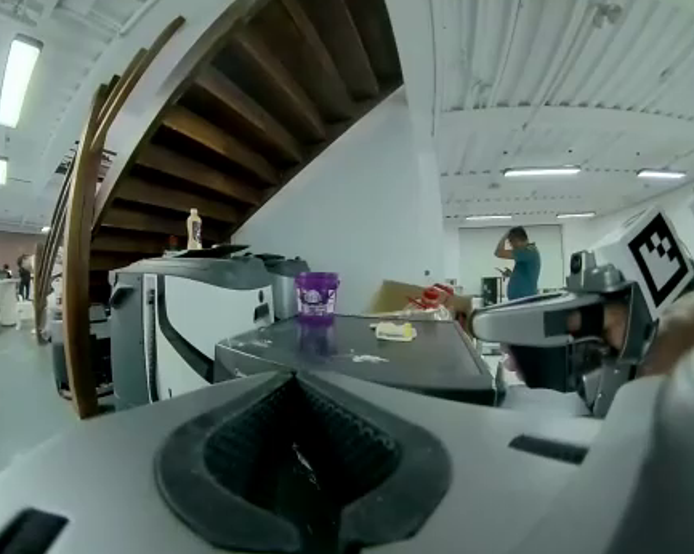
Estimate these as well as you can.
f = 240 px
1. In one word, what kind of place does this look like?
Workshop
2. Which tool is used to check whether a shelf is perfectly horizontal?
A spirit level
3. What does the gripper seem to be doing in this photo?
Approaching items on a dark surface
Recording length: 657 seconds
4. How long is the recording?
657 seconds
5. how far is the surface at (x=334, y=247) from the machine @ (x=188, y=314) in real life
1.310 m
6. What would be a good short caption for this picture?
Purple bucket near a wooden staircase
